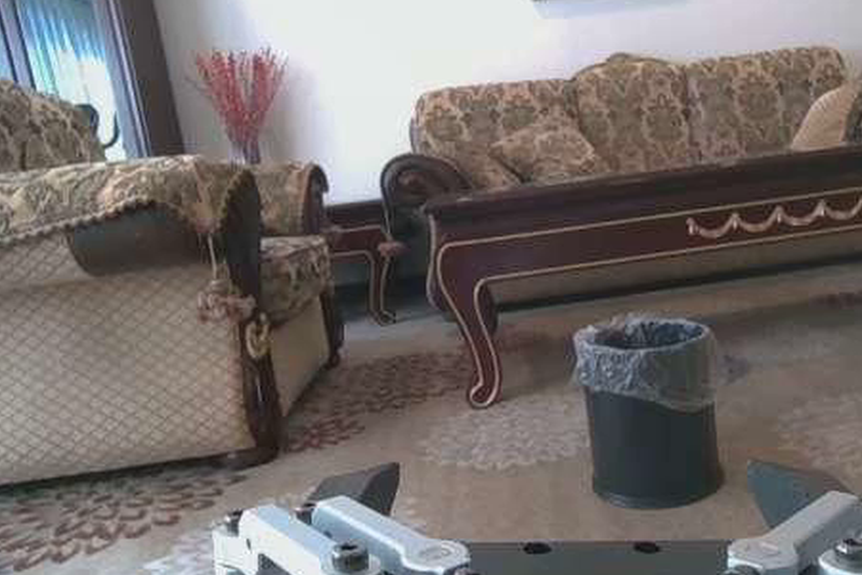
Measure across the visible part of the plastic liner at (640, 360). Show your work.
Physical span ≈ 22.6 cm
Opposite edges: (576, 354), (720, 369)
Span in the image = √((720 - 576)² + (369 - 354)²) = 145 px
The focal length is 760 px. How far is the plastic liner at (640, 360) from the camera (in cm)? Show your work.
Distance from the camera = focal length × physical span / span in the image = 760 × 22.6 / 145 = 118.5 cm
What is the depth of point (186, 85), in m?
3.584
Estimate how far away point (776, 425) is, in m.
1.474
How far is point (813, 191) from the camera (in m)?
1.810
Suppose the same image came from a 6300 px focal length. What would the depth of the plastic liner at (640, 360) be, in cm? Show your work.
Distance from the camera = focal length × physical span / span in the image = 6300 × 22.6 / 145 = 981.9 cm
